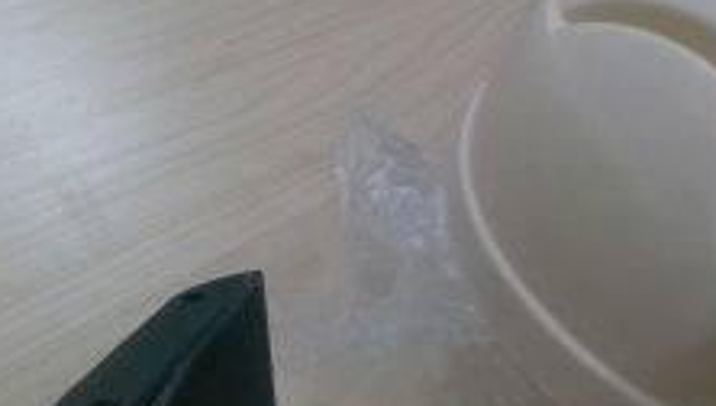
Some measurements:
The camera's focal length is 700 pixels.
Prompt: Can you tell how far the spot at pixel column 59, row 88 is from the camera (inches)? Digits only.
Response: 14.9

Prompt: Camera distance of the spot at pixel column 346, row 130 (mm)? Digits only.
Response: 378

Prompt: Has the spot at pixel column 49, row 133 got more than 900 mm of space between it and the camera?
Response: No.

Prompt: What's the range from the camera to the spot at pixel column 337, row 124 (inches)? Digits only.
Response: 15.0

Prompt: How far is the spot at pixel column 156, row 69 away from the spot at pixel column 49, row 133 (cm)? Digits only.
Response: 7.1

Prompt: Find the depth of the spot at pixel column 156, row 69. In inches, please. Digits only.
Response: 15.8

